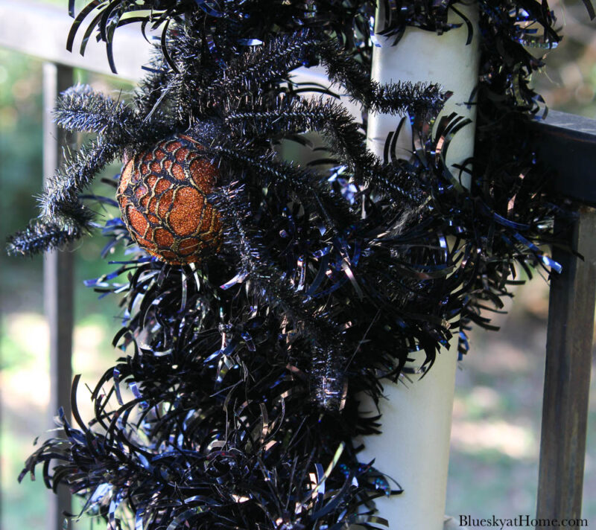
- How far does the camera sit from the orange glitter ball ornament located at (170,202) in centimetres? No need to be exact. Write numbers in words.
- sixty-five centimetres
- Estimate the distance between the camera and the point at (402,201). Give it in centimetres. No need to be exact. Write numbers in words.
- sixty-five centimetres
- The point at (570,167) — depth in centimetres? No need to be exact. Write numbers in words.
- sixty-nine centimetres
